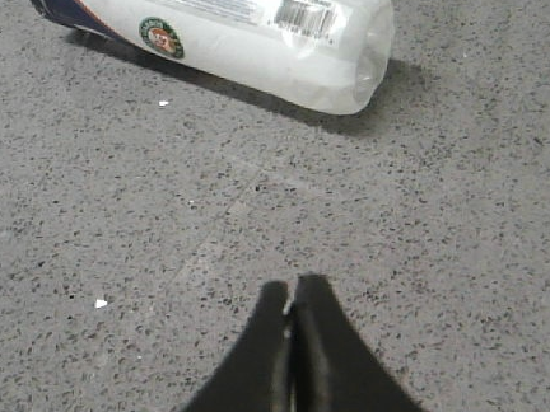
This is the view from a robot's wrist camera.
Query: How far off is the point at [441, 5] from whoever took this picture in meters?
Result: 0.42 m
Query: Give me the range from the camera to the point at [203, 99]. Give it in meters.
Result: 0.37 m
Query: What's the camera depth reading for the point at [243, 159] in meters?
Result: 0.33 m
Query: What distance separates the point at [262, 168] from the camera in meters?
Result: 0.33 m
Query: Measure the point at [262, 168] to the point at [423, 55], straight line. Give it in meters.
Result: 0.13 m
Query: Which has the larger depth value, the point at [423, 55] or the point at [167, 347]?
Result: The point at [423, 55]
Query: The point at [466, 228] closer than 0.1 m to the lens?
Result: No
